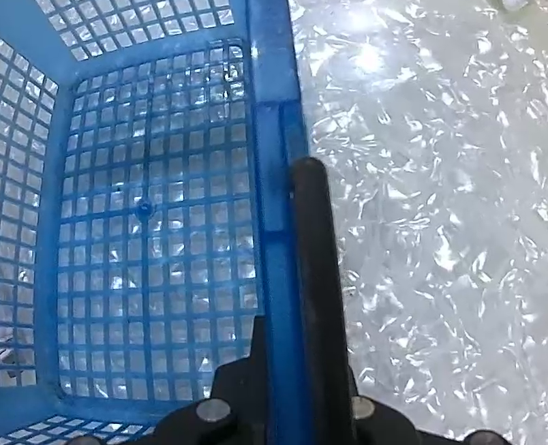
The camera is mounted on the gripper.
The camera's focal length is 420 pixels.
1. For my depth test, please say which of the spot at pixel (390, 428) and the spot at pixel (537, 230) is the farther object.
spot at pixel (537, 230)
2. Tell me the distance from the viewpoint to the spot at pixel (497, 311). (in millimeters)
186
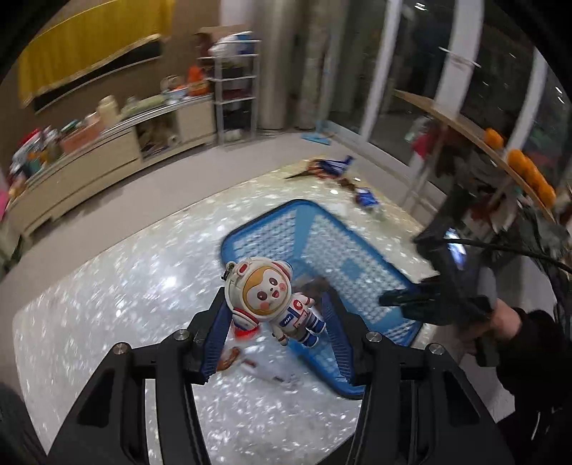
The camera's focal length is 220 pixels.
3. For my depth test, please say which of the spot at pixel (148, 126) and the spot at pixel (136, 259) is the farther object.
spot at pixel (148, 126)
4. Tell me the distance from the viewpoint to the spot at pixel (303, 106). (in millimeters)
1744
